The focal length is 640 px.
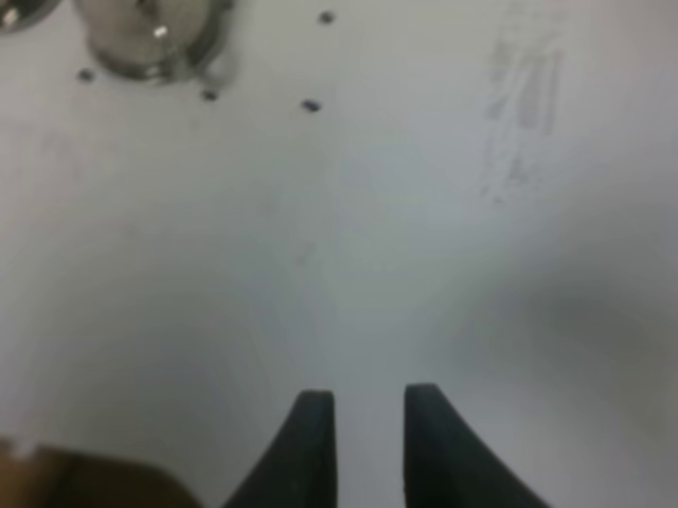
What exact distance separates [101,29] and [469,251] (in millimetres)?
267

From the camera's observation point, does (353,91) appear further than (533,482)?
Yes

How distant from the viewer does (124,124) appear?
433mm

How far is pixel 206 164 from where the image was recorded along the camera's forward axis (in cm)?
42.4

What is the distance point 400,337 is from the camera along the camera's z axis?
391 mm

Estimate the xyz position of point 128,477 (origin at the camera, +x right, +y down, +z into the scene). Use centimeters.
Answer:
(-12.1, 12.6, 36.9)

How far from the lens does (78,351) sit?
1.283 ft

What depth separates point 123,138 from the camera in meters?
0.430

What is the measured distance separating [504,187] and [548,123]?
0.056 meters

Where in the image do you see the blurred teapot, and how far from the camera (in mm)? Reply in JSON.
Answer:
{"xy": [148, 32], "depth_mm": 398}

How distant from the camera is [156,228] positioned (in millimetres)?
413

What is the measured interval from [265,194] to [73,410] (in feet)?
0.567

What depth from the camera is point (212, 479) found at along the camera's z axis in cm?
36.7

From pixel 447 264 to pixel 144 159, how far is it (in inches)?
8.20

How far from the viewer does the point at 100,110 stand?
0.436 meters

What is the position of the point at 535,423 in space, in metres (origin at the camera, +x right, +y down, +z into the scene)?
(0.112, 0.097, 0.375)
